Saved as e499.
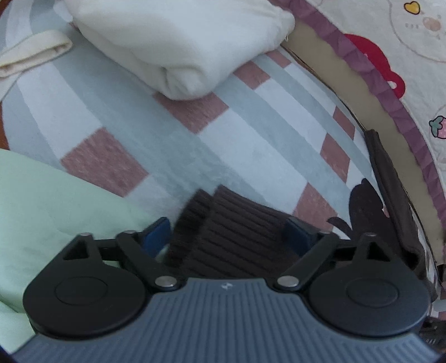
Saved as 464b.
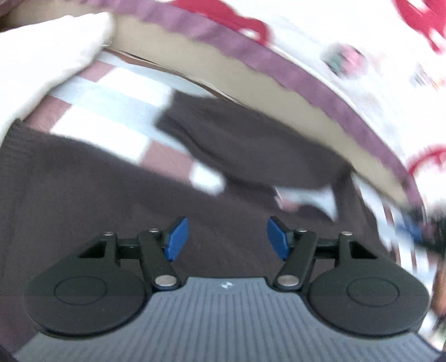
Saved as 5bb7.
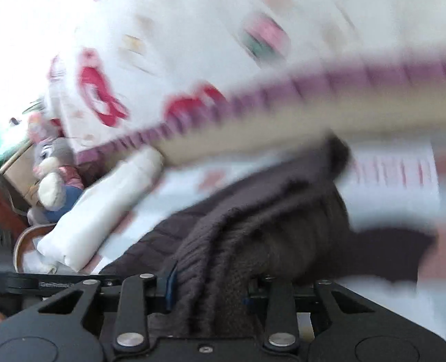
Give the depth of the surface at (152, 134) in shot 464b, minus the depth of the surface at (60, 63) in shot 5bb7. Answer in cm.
-40.6 cm
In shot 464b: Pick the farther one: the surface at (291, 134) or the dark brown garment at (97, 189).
the surface at (291, 134)
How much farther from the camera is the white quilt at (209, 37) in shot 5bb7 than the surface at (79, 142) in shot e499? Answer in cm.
23.2 cm
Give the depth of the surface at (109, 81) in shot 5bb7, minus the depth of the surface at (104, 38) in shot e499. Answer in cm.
42.8 cm
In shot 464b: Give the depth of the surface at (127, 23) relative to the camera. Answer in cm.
roughly 28.2 cm
